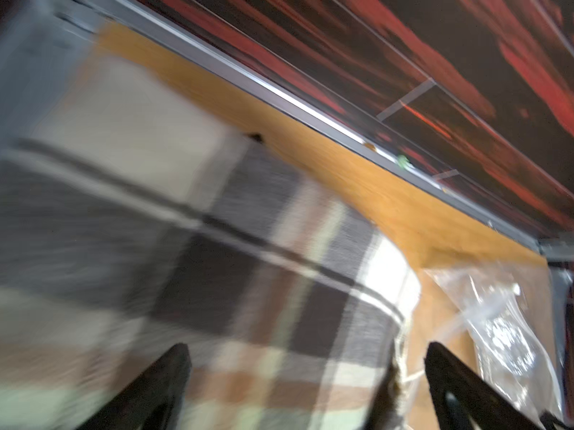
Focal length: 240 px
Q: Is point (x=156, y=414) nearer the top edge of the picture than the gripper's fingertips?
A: No.
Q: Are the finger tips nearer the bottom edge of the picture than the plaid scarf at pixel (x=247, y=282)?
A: Yes.
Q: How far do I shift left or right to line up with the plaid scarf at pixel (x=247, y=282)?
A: About 3.1 centimeters left, I think.
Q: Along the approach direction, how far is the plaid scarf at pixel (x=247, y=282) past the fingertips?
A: Roughly 5.5 centimeters.
